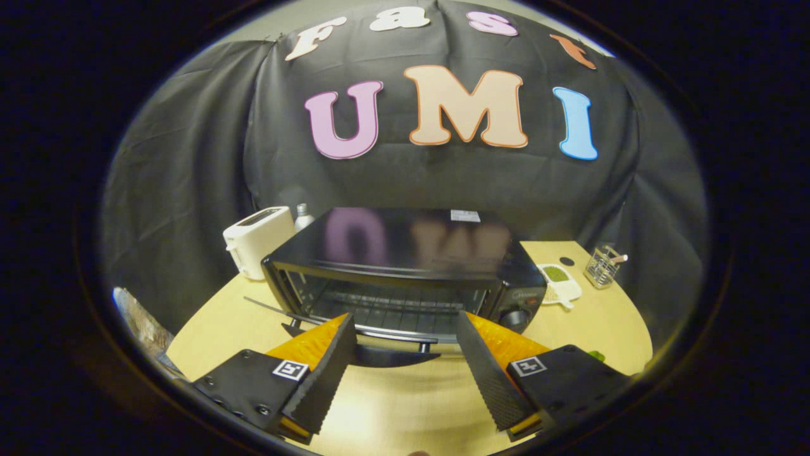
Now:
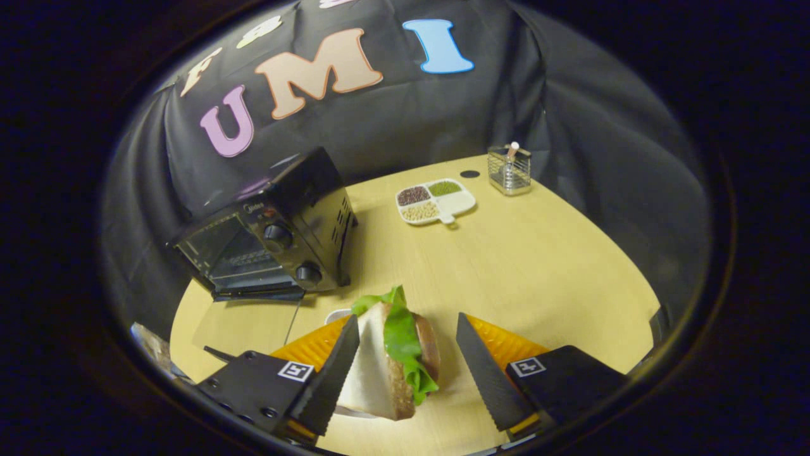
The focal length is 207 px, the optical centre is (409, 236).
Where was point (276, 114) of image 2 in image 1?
[415, 137]
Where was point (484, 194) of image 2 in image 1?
[582, 284]
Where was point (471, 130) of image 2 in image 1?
[574, 217]
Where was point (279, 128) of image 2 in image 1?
[408, 153]
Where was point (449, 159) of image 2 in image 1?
[546, 239]
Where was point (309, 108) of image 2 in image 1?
[449, 146]
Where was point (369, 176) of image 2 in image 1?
hidden
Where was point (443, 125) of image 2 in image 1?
[556, 206]
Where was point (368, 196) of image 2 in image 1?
hidden
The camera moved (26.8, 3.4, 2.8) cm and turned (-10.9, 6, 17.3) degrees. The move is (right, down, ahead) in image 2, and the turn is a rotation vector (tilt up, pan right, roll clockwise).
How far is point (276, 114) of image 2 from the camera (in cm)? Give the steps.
Match in image 1: (415, 137)
Lens distortion: too large to triangulate
Depth ≈ 45.6 cm
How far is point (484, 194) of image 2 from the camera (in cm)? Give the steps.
Match in image 1: (582, 284)
Lens distortion: too large to triangulate
Depth ≈ 42.6 cm
